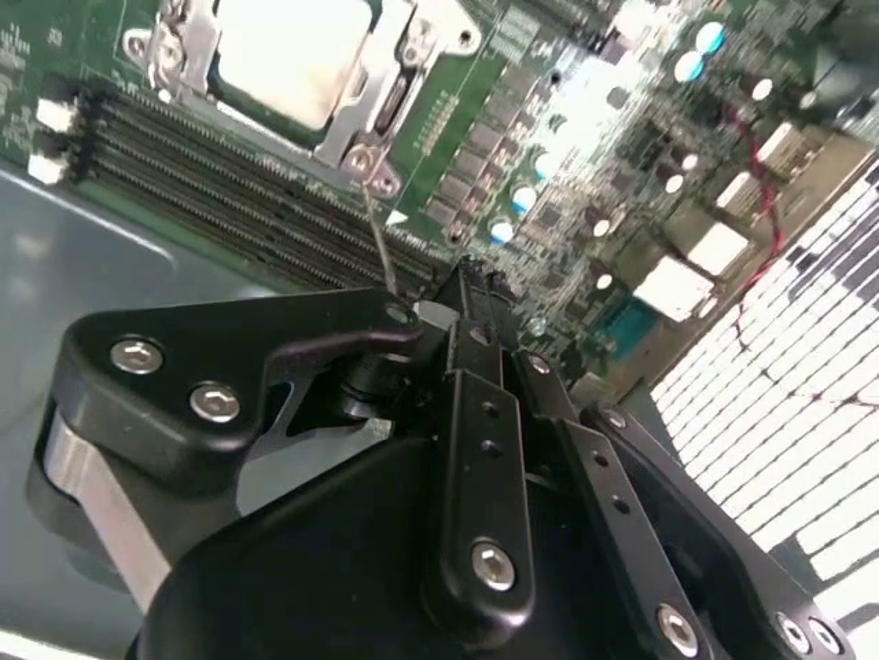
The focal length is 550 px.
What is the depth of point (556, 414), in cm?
10.7
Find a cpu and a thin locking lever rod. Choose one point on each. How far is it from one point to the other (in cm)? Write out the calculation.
Cpu: at (295, 57), depth ≈ 17.3 cm
Thin locking lever rod: at (378, 234), depth ≈ 20.9 cm
Difference in the image plane ≈ 5.5 cm
Depth difference = 20.9 - 17.3 = 3.6 cm
Total distance = √(difference in the image plane² + depth difference²) = √(5.5² + 3.6²) = 6.6 cm
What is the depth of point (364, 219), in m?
0.207
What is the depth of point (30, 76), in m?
0.186
